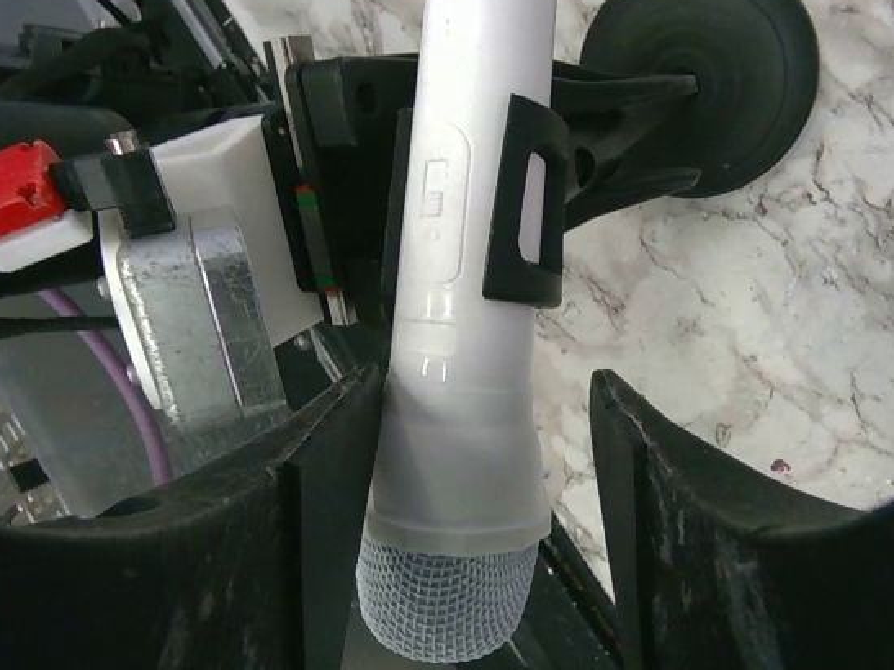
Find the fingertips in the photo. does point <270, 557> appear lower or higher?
Lower.
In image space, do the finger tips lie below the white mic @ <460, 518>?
No.
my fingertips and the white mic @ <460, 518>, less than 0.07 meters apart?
Yes.
